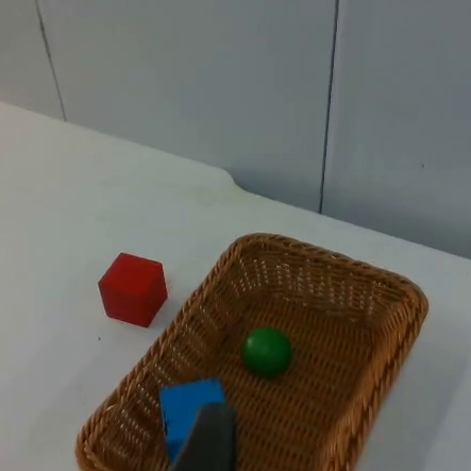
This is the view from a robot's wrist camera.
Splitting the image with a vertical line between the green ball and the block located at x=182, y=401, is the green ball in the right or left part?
Right
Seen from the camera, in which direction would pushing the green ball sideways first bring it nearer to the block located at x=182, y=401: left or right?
Left
